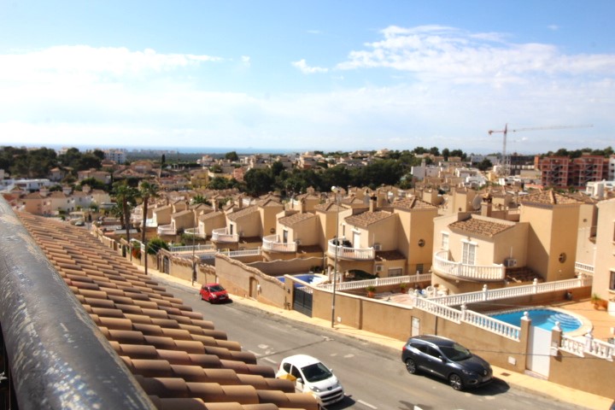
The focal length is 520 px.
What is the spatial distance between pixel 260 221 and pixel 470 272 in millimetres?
25495

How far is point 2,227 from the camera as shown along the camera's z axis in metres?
4.53

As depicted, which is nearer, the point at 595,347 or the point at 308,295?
the point at 595,347

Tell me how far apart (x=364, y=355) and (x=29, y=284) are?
20.5m

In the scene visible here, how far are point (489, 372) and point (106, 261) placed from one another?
1338cm

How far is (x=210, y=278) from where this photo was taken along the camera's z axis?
134ft

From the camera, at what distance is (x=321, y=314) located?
94.0 feet

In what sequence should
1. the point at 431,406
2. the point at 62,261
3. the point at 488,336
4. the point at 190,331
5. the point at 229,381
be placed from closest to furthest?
1. the point at 229,381
2. the point at 190,331
3. the point at 62,261
4. the point at 431,406
5. the point at 488,336

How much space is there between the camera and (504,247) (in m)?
27.4

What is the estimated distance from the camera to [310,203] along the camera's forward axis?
50.2 metres

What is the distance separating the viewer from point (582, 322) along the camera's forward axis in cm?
2188

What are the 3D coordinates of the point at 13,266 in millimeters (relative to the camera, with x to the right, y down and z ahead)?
(-1738, 361, 3090)

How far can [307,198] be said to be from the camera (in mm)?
52469

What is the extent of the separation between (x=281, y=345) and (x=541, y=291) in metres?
12.8

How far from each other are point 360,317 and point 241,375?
21201 mm

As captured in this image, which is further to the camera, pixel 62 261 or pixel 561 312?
pixel 561 312

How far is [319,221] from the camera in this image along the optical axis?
139ft

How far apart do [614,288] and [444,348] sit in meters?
10.6

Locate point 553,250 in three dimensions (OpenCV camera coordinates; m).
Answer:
(12.93, 2.40, 27.45)

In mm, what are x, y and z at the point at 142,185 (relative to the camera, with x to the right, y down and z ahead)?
(-17696, -2058, 56000)

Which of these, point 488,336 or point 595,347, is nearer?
point 595,347

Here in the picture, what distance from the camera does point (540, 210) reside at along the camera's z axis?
91.0 ft

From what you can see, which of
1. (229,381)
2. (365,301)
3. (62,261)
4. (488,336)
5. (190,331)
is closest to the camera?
(229,381)
